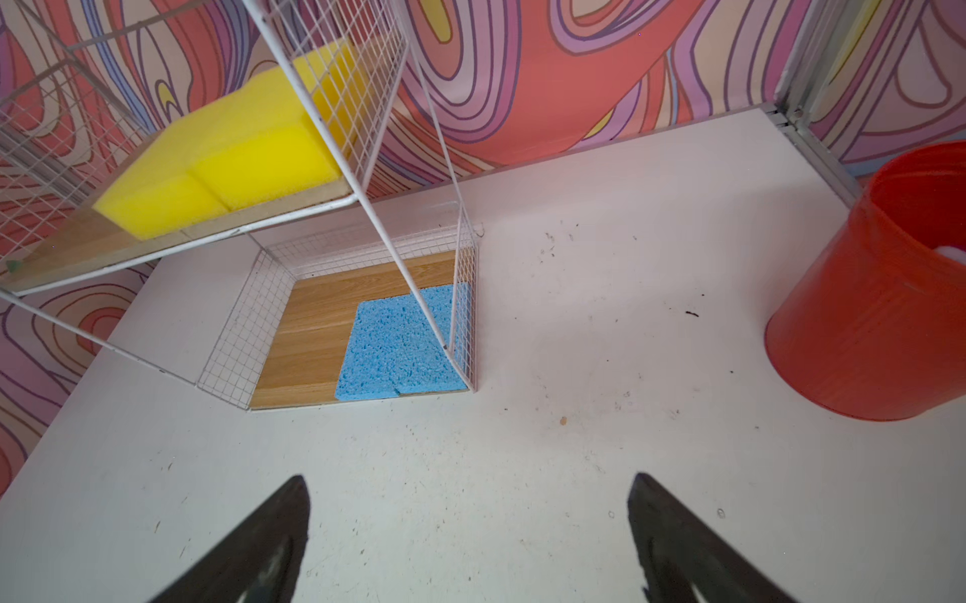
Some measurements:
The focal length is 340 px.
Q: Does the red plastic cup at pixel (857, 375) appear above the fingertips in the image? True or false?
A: True
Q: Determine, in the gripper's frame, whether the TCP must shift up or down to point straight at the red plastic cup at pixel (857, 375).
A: down
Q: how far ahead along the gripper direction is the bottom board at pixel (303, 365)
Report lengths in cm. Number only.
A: 29.4
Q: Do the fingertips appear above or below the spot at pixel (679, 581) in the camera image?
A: Above
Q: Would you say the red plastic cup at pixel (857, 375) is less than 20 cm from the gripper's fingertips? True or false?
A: False
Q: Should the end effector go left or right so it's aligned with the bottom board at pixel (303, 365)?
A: left
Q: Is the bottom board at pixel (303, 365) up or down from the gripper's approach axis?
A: down
